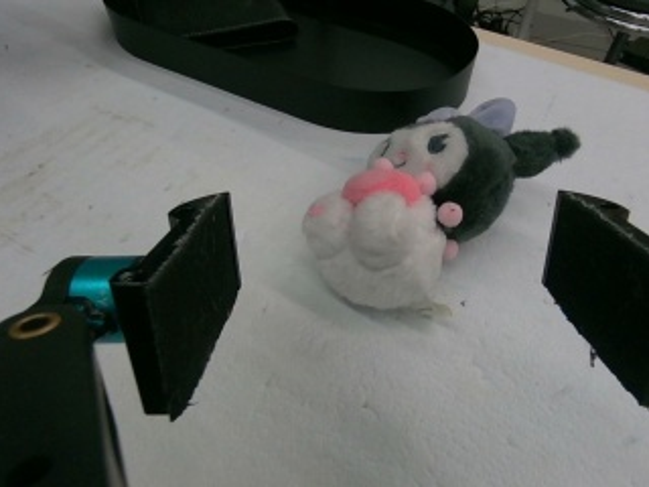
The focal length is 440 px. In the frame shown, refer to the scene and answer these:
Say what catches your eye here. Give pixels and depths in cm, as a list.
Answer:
- small plush toy (404, 224): 15.1 cm

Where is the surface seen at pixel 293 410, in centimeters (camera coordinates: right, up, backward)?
(-1.1, -6.1, -16.0)

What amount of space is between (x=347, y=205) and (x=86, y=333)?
0.112 m

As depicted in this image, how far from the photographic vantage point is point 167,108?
0.953 ft

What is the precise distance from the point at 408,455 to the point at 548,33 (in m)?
2.142

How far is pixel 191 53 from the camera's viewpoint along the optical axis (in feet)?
0.976

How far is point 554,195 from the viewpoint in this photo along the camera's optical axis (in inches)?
9.28

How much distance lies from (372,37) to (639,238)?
1.082 feet

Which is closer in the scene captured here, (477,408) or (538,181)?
(477,408)

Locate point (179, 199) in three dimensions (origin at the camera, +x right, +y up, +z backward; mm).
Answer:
(-74, 23, -233)

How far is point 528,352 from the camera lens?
0.571 feet

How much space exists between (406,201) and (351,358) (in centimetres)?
6.5

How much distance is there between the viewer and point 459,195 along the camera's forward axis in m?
0.172

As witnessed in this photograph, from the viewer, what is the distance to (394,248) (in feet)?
0.498

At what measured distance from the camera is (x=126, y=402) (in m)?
0.164

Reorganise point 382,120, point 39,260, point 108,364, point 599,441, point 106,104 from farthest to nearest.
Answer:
1. point 106,104
2. point 382,120
3. point 39,260
4. point 108,364
5. point 599,441

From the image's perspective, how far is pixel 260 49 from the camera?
1.128 feet

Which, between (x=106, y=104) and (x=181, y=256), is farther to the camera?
(x=106, y=104)
